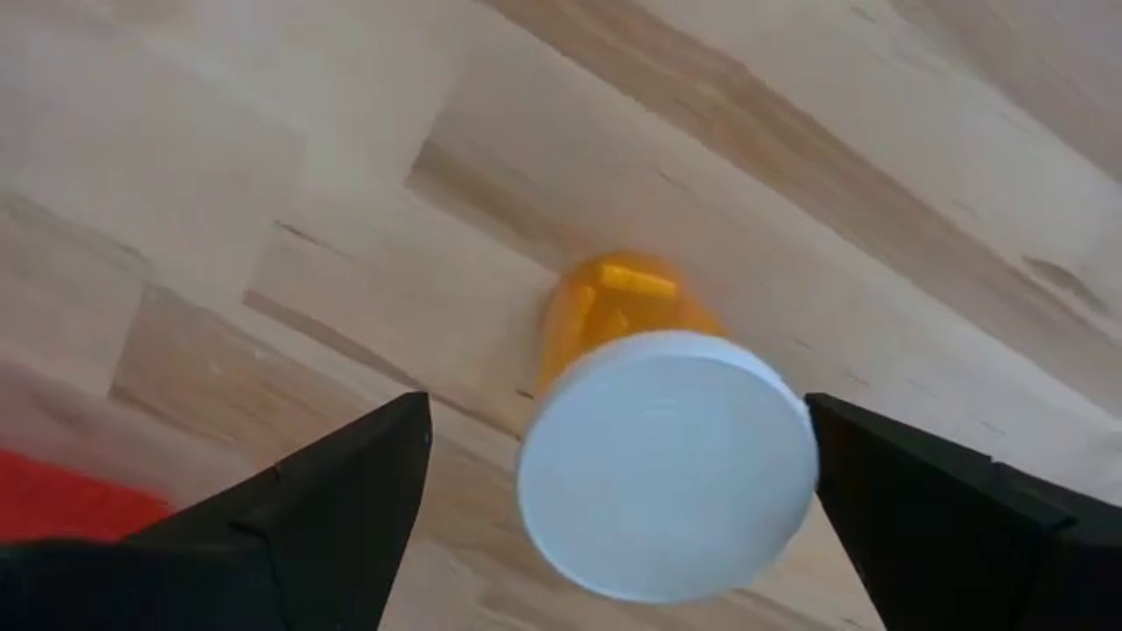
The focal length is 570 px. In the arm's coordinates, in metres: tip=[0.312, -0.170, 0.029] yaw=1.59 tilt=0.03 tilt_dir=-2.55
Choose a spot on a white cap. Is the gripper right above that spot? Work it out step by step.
White cap: at (668, 463)
Going straight down, the gripper lands at: (626, 413)
Gap right in the image ≈ 0.003 m
Gap up in the image ≈ 0.007 m (measured parallel to the ground, though from here the point appears below the landing spot)
Image right, in the arm's axes = (cos(yaw), sin(yaw)) = (cos(1.59), sin(1.59)) = (-0.019, 1.000)
Image up, in the arm's axes = (-sin(yaw), cos(yaw)) = (-1.000, -0.019)
Move = gap right * image right + gap up * image up = 0.003 * (-0.019, 1.000) + 0.007 * (-1.000, -0.019) = (-0.007, 0.003) m
New position = tip + move = (0.312, -0.170) + (-0.007, 0.003) = (0.305, -0.167) m
Length of the move = sqrt((-0.007)^2 + 0.003^2) = 0.008 m
Lined up (within 0.02 m)? 0.008 < 0.02, so yes
